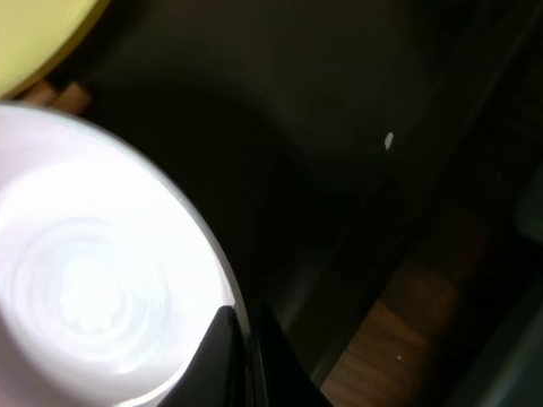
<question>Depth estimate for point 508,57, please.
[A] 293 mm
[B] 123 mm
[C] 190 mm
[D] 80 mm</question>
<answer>B</answer>
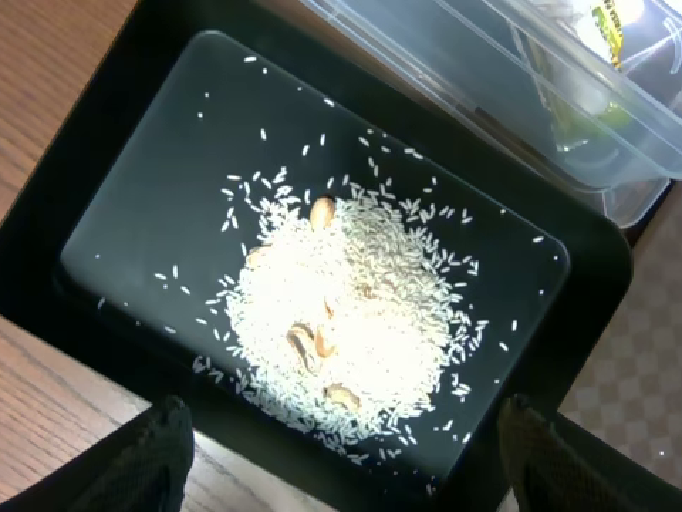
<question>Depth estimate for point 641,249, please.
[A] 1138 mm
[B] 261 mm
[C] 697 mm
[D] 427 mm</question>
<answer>B</answer>
